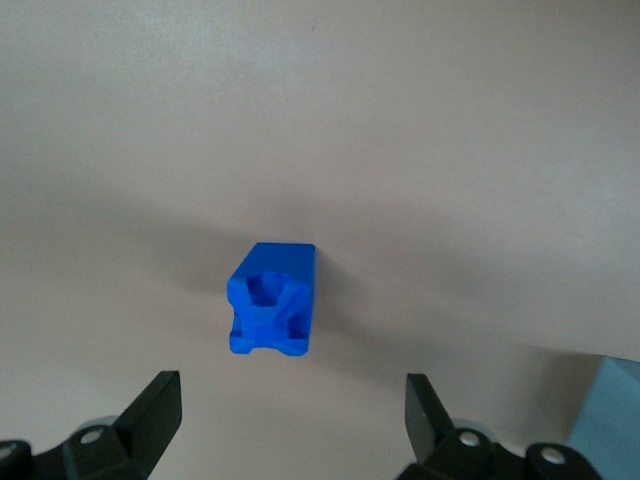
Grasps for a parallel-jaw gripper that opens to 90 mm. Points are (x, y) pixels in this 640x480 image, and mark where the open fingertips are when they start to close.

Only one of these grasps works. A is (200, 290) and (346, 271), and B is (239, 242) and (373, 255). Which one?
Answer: A

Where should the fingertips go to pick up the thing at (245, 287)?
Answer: [[215, 298], [330, 303]]

